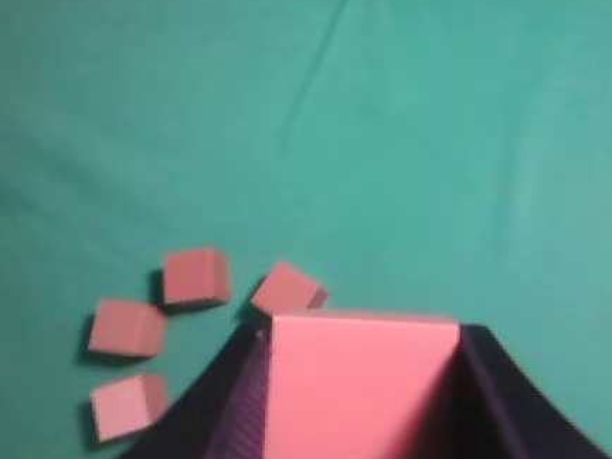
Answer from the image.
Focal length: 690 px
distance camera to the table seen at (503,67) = 45 centimetres
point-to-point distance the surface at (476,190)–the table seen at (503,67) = 9 centimetres
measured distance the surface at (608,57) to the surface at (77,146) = 37 centimetres
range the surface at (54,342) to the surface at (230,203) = 14 centimetres
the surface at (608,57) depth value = 43 centimetres
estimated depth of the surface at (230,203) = 47 centimetres
